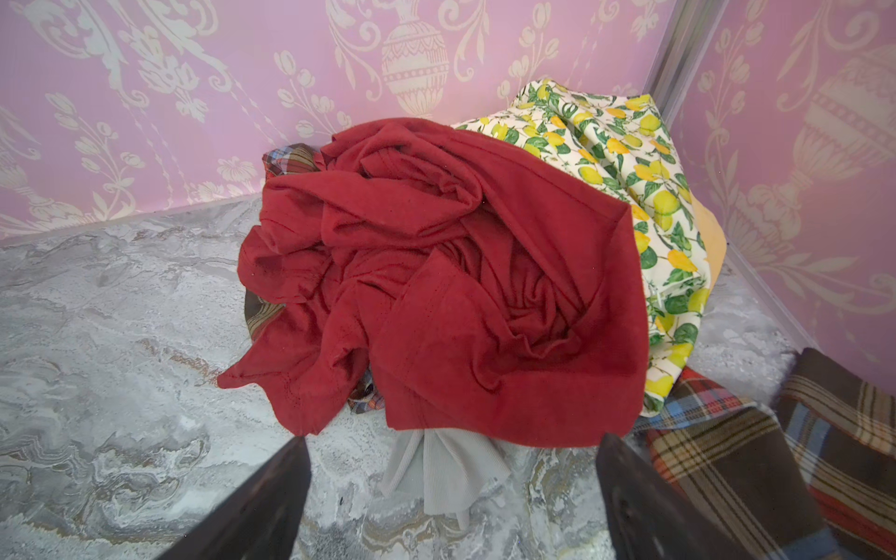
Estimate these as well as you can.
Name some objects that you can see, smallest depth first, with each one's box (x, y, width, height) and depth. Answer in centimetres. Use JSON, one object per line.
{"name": "brown plaid cloth", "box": [636, 370, 204, 189], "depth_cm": 19.4}
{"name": "gray cloth", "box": [380, 428, 130, 101], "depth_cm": 22.0}
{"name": "red cloth", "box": [218, 119, 430, 328], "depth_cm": 22.8}
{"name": "lemon print fabric", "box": [455, 79, 255, 337], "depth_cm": 31.0}
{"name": "brown plaid cloth", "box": [244, 144, 141, 269], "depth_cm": 37.3}

